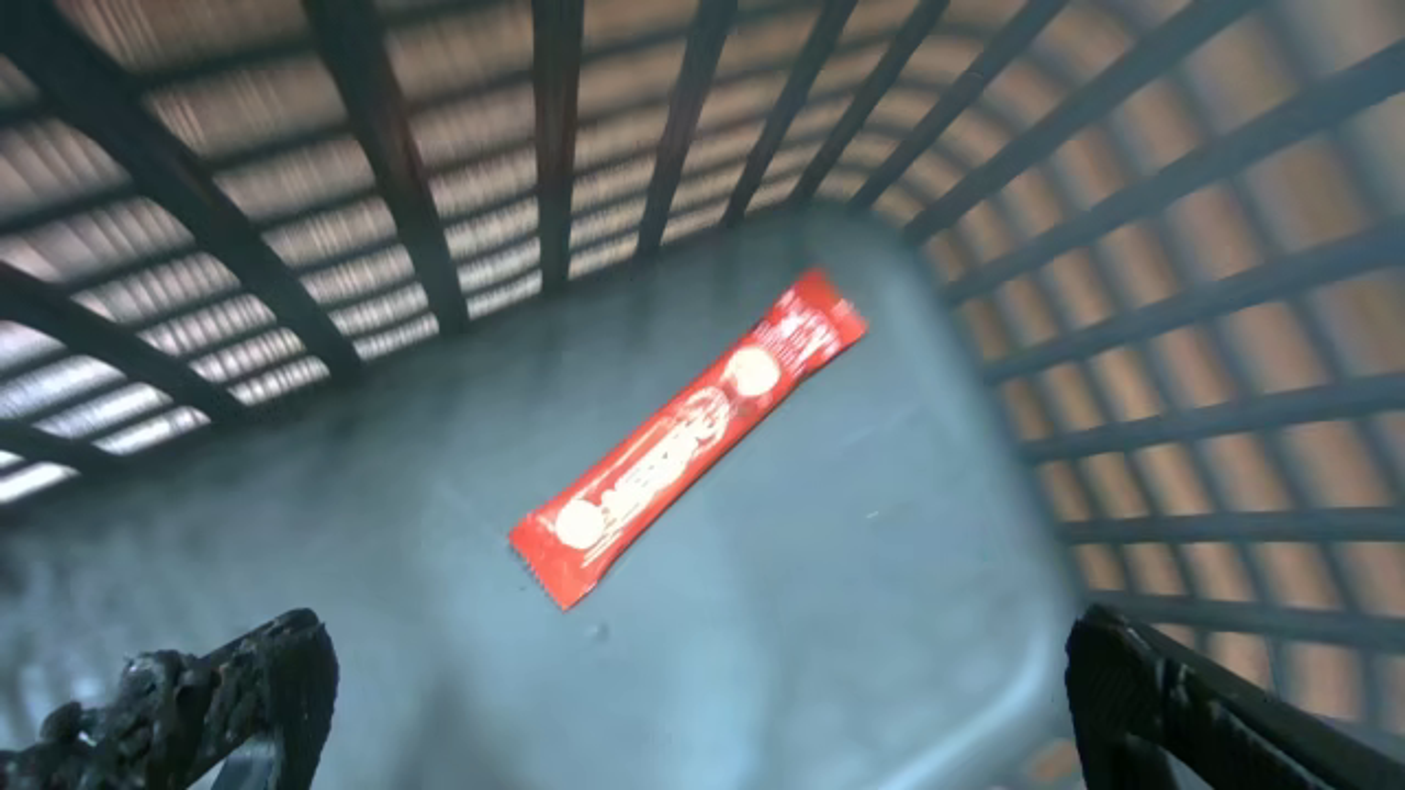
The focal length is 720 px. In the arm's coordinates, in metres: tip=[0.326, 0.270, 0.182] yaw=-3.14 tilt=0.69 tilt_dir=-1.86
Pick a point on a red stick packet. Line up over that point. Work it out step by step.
Red stick packet: at (582, 527)
Spot straight below the gripper: (593, 583)
Gap right in the image ≈ -0.004 m
Gap up in the image ≈ 0.019 m
Image right, in the arm's axes = (cos(yaw), sin(yaw)) = (cos(-3.14), sin(-3.14)) = (-1.000, -0.002)
Image up, in the arm's axes = (-sin(yaw), cos(yaw)) = (0.002, -1.000)
Move = gap right × image right + gap up × image up = -0.004 × (-1.000, -0.002) + 0.019 × (0.002, -1.000) = (0.004, -0.019) m
New position = tip + move = (0.326, 0.270) + (0.004, -0.019) = (0.330, 0.251) m
Distance to move = √(0.004² + (-0.019)²) = 0.019 m
Already lined up (within 0.02 m)? 0.019 < 0.02, so yes
